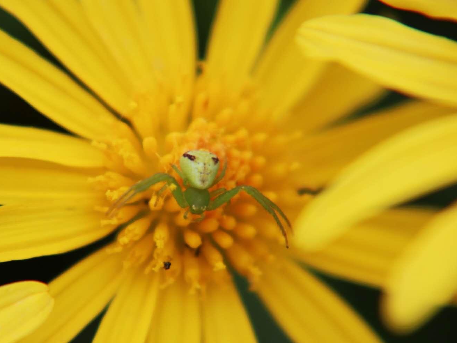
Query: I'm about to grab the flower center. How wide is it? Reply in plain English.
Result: In reality, the flower center is 0.7 in wide.
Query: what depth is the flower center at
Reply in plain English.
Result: From the lens, the flower center is about 3.2 in away.
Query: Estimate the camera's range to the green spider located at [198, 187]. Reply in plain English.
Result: The camera sees the green spider located at [198, 187] at a depth of 3.0 in.
